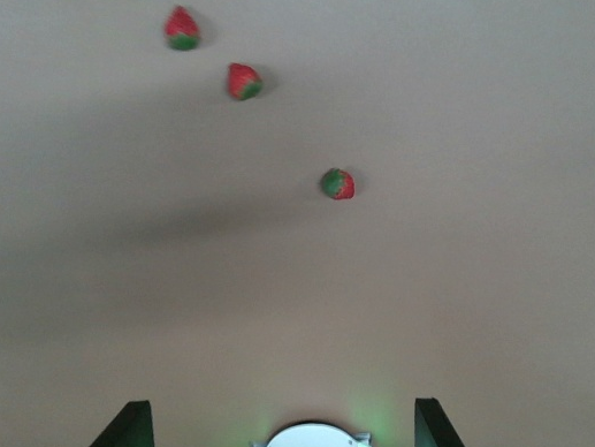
Input: How far off is the spot at pixel (505, 119) from whoever took this picture? Measure in meters. Digits only.
Output: 0.465
Input: Checking: how far is the spot at pixel (56, 19) from my camera right now? Measure in meters. Digits only.
Output: 0.439
Input: What's the z-distance of the spot at pixel (157, 65) from the camera? Measure in meters. Digits only.
Output: 0.454
Input: Which is the closer of the two, the spot at pixel (330, 12) or the spot at pixel (300, 263)?
Output: spot at pixel (330, 12)
